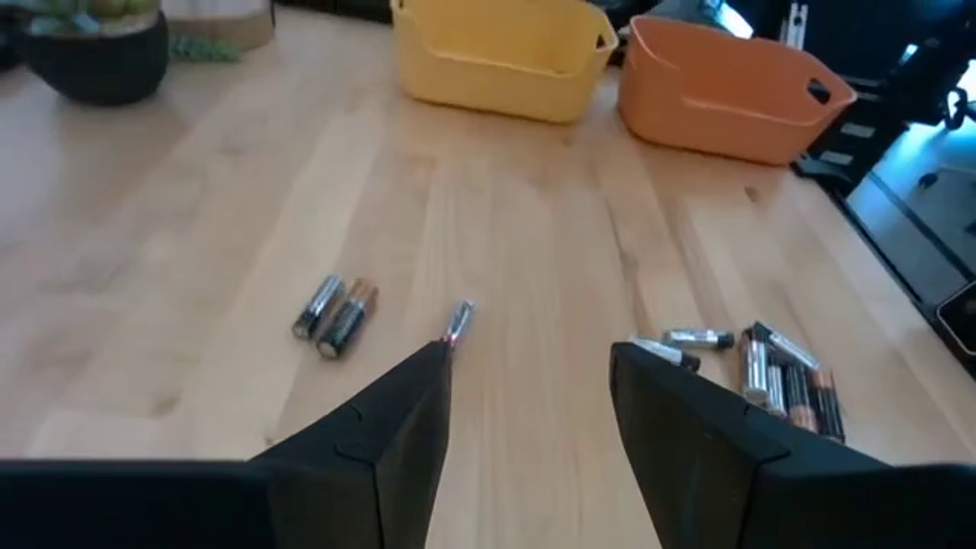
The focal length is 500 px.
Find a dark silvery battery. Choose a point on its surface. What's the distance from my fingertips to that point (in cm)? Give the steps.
Where the fingertips would meet: at (537, 365), depth ~ 11.0 cm
Dark silvery battery: at (327, 298), depth ~ 27.3 cm
Forward = object depth - fingertip depth = 27.3 - 11.0 = 16.3 cm
Right of the fingertips ~ -10.1 cm
Down from the fingertips ~ -0.9 cm
Total distance = sqrt(forward**2 + right**2 + down**2) = sqrt(16.3**2 + (-10.1)**2 + (-0.9)**2) = 19.2 cm
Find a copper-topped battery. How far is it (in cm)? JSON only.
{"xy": [337, 334], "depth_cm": 25.7}
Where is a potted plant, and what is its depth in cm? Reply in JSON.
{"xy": [93, 43], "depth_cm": 33.6}
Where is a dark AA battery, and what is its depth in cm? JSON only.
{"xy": [825, 401], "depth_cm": 27.8}
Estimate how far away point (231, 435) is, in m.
0.220
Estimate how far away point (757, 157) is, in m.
0.491
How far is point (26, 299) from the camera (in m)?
0.251
